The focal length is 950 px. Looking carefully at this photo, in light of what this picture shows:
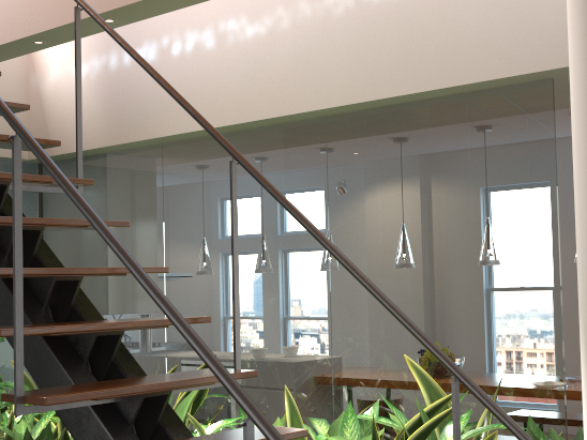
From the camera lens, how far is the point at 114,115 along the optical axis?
18.1 feet

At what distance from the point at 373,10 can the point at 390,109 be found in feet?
1.51

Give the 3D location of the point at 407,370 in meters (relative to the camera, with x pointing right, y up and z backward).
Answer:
(0.52, -0.69, -4.31)

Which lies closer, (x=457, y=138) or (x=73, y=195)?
(x=73, y=195)

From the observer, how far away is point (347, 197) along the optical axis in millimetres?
4565

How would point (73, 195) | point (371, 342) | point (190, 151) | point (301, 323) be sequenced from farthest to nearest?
1. point (190, 151)
2. point (301, 323)
3. point (371, 342)
4. point (73, 195)

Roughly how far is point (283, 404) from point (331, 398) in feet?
1.04

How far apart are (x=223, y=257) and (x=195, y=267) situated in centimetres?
22

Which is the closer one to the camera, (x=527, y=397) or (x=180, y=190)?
(x=527, y=397)

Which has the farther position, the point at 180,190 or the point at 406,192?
the point at 180,190

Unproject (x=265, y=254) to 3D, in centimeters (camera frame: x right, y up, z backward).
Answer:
(-15, -18, -490)

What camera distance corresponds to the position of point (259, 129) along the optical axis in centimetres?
496

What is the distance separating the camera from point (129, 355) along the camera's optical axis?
2.93 meters

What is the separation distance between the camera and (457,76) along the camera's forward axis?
4016 millimetres

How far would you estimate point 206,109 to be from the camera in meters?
5.01

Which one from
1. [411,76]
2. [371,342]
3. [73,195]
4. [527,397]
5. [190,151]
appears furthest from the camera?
[190,151]

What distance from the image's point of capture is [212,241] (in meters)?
5.16

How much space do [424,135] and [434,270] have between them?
2.01 ft

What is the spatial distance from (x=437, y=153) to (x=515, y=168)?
1.30 feet

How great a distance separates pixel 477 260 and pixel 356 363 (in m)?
0.82

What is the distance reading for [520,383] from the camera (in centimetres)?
394

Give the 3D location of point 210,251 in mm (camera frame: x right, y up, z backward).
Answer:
(-450, -169, -5166)

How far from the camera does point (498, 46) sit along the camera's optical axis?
3894mm
